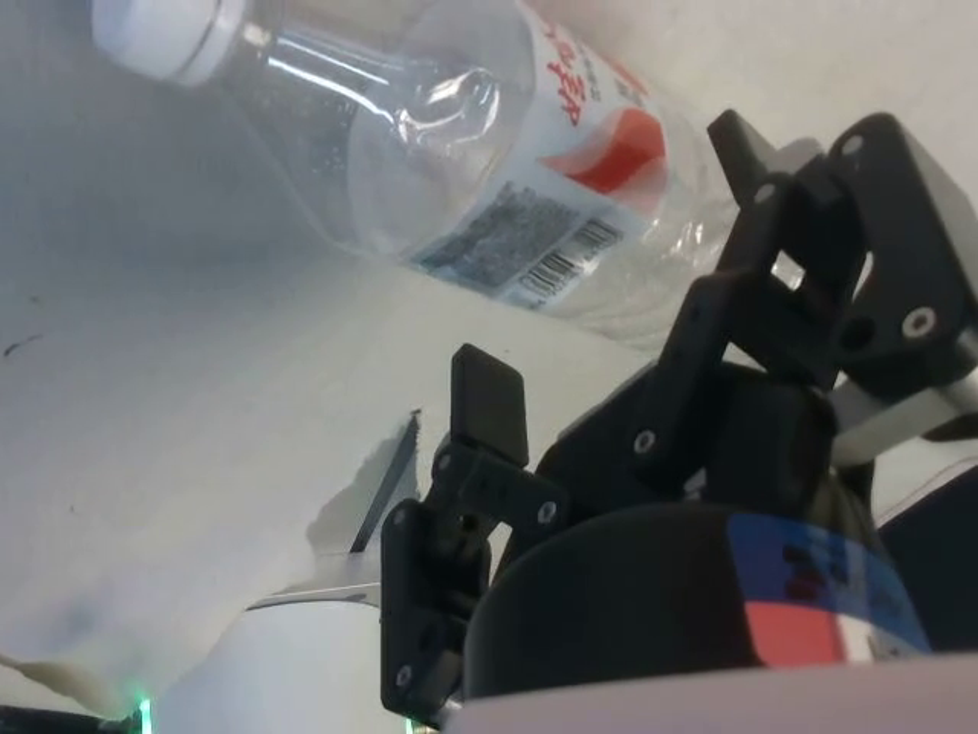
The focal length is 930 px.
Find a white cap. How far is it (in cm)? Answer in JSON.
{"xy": [174, 42], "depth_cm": 16.9}
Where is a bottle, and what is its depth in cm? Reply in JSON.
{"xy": [460, 144], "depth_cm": 19.3}
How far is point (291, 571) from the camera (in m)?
0.475
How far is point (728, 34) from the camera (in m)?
0.257
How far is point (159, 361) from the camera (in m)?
0.327
